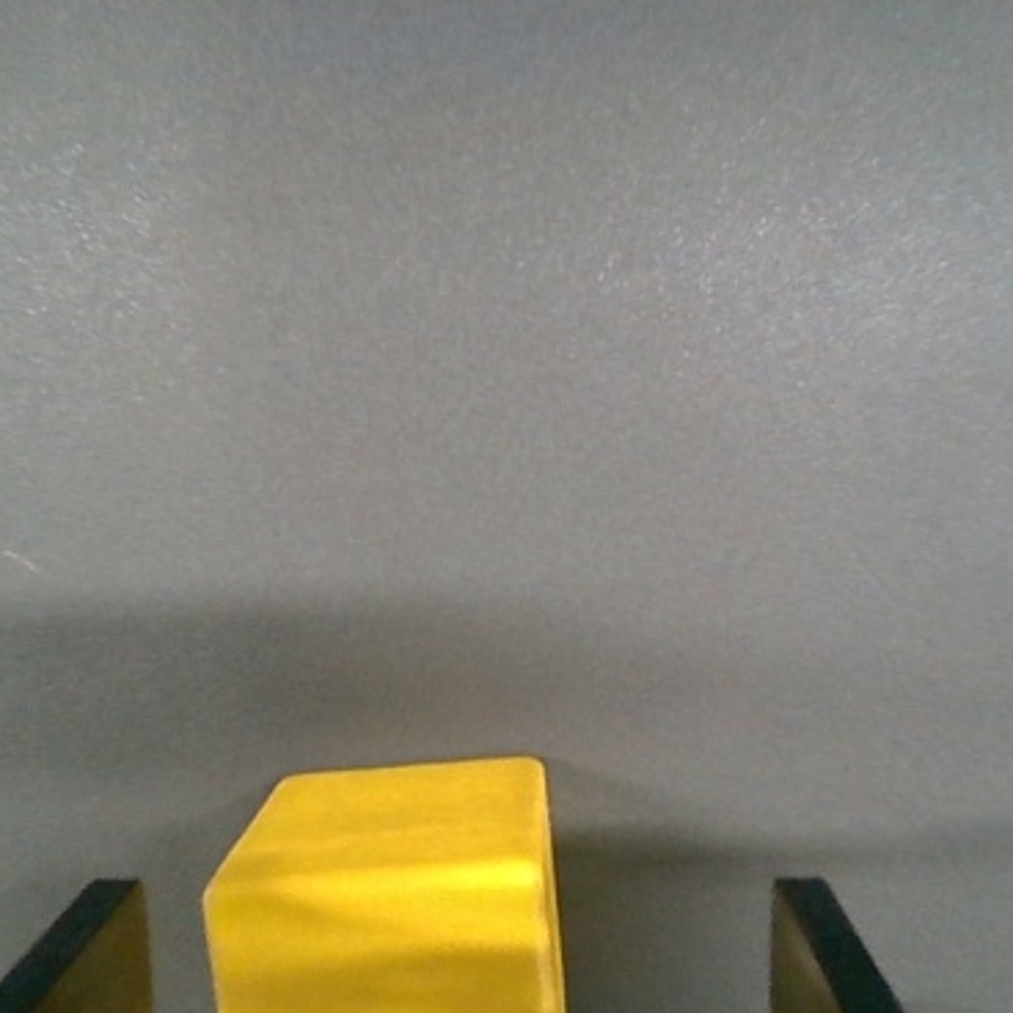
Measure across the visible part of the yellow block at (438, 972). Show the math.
Actual span ≈ 4.8 cm
Opposite edges: (216, 992), (561, 962)
Span in the image = √((561 - 216)² + (992 - 962)²) = 346 px
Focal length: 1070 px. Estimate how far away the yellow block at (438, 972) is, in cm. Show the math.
Distance from the camera = focal length · actual span / span in the image = 1070 · 4.8 / 346 = 14.8 cm
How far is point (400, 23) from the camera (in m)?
0.186
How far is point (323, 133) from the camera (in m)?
0.188
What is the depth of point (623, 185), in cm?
18.9
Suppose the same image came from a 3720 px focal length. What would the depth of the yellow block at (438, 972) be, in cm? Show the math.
Distance from the camera = focal length · actual span / span in the image = 3720 · 4.8 / 346 = 51.6 cm
